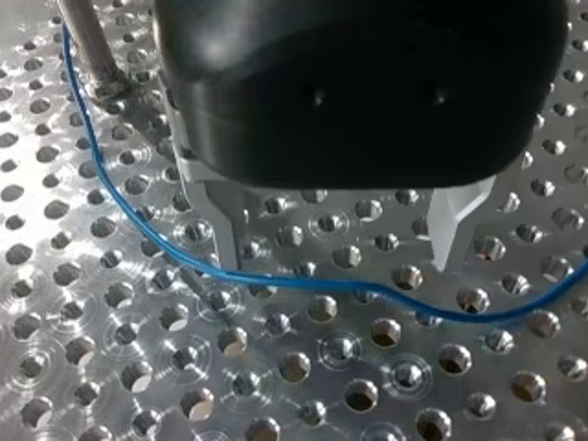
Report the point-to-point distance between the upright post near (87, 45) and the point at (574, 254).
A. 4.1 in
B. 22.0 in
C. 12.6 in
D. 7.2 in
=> D
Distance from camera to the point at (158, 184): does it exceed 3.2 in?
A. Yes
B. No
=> A
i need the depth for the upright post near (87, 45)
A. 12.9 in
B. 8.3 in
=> B
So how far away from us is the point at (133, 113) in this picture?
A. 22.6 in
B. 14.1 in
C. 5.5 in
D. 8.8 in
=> D
